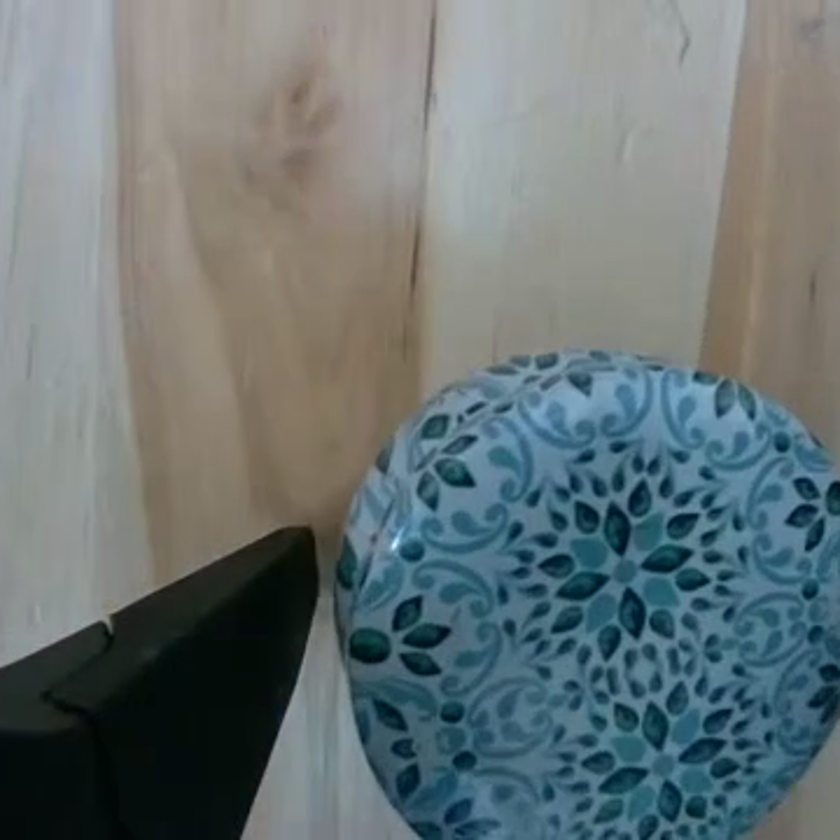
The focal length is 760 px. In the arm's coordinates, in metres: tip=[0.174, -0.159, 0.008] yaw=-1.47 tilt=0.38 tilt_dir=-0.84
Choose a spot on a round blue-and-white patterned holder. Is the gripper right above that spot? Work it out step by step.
Round blue-and-white patterned holder: pixel (605, 612)
Spot straight below the gripper: (569, 560)
Error right in the image ≈ -0.008 m (measured parallel to the ground, though from here the point appears right of the landing spot)
Error up in the image ≈ 0.004 m
Image right, in the arm's axes = (cos(yaw), sin(yaw)) = (cos(-1.47), sin(-1.47)) = (0.101, -0.995)
Image up, in the arm's axes = (-sin(yaw), cos(yaw)) = (0.995, 0.101)
Move = error right · image right + error up · image up = -0.008 · (0.101, -0.995) + 0.004 · (0.995, 0.101) = (0.003, 0.008) m
New position = tip + move = (0.174, -0.159) + (0.003, 0.008) = (0.177, -0.151) m
Length of the move = √(0.003² + 0.008²) = 0.009 m
Lined up (within 0.02 m)? 0.009 < 0.02, so yes
